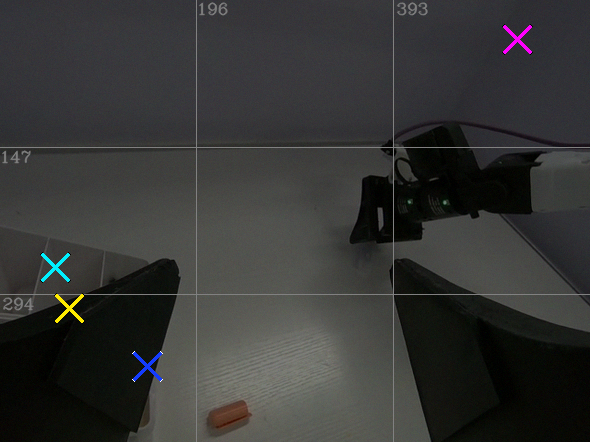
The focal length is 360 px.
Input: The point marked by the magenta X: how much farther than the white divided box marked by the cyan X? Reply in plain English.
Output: The point marked by the magenta X sits 42.8 cm further back.
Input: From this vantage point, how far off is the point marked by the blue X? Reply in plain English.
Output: Roughly 12.2 cm.
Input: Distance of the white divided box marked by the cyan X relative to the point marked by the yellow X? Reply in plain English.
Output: About 35.3 cm apart.
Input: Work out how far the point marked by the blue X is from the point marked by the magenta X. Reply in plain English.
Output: They're about 100.0 cm apart.
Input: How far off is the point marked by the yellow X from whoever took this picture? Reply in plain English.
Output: Depth: 9.2 cm.
